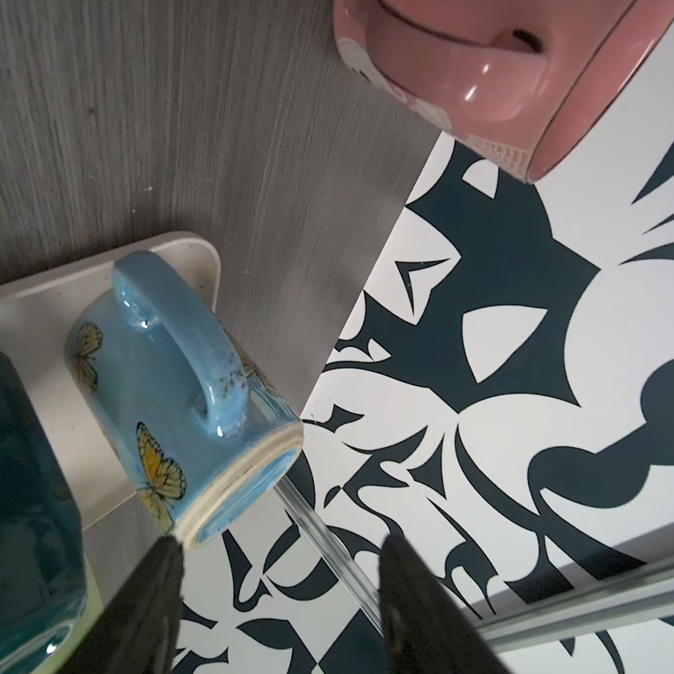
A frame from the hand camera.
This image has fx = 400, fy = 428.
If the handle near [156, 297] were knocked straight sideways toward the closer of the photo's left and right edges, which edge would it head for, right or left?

left

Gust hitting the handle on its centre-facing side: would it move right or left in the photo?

left

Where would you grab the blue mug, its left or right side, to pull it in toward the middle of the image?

right

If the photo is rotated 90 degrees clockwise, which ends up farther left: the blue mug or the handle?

the blue mug

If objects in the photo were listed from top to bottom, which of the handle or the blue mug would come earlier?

the handle

